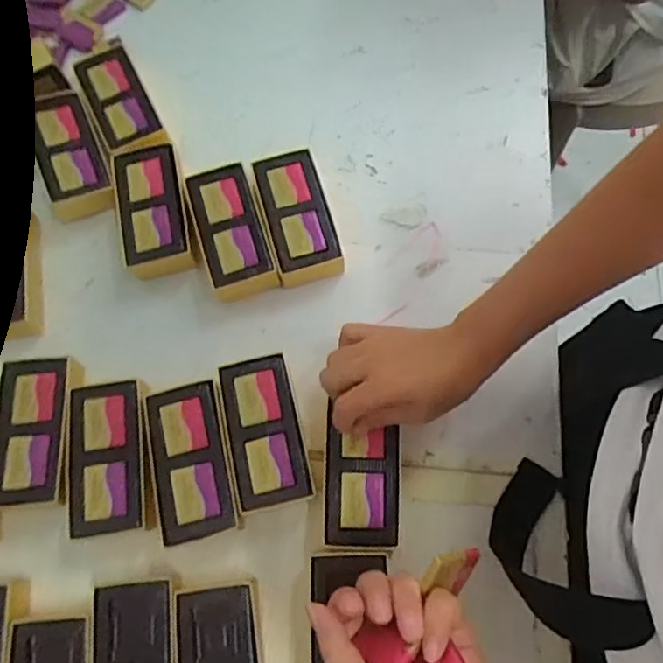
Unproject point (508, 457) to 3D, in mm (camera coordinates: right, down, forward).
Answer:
(139, 98, 453)

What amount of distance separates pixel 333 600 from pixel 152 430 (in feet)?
0.67

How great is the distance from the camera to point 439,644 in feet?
0.92

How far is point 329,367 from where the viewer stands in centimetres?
41.2

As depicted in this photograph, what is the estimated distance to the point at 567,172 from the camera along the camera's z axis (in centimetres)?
132.6

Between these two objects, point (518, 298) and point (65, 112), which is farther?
point (65, 112)

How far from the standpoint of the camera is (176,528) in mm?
410

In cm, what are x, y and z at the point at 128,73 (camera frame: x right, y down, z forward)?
(-19.5, -24.8, 55.4)

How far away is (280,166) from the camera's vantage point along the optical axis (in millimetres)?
507

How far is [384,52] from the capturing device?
0.58 meters

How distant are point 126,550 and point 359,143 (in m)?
0.41

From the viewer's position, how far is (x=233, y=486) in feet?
1.39

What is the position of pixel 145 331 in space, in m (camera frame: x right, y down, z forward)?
(-0.159, 0.000, 0.494)

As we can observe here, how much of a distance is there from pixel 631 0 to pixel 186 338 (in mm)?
672

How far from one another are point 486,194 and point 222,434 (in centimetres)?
31.6

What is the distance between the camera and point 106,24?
60.2 centimetres

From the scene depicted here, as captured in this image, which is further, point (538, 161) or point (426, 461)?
point (538, 161)

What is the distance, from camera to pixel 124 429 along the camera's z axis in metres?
0.44

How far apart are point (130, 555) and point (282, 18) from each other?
0.53 m

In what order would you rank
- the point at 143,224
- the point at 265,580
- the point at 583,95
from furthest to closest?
the point at 583,95
the point at 143,224
the point at 265,580

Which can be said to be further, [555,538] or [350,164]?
[350,164]

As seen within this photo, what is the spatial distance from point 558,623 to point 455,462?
0.15m

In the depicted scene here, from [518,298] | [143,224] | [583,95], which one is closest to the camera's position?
[518,298]
